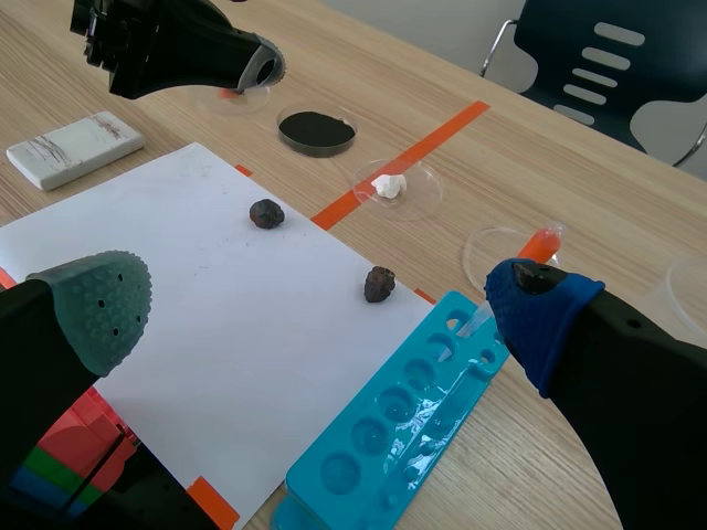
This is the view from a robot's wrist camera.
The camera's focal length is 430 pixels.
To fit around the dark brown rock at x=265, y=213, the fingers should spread 27 mm.
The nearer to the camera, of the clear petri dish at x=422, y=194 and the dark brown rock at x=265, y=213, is the dark brown rock.
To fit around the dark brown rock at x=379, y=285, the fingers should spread 22 mm.
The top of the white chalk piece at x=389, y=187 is 15 mm above the table.
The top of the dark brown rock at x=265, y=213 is 20 mm above the table.
